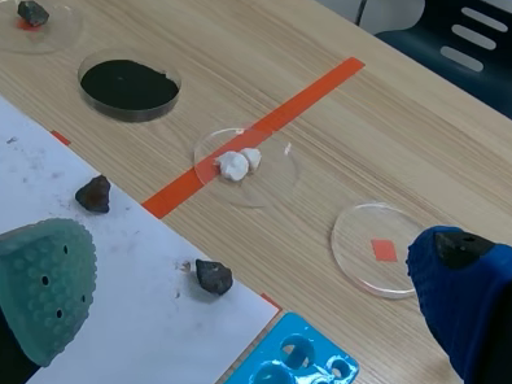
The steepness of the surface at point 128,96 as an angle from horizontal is 2°.
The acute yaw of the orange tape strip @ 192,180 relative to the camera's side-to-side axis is 51°.
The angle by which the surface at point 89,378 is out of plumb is 89°.
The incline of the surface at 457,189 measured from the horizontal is 0°.
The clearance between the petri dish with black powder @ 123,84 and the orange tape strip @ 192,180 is 56 millimetres.
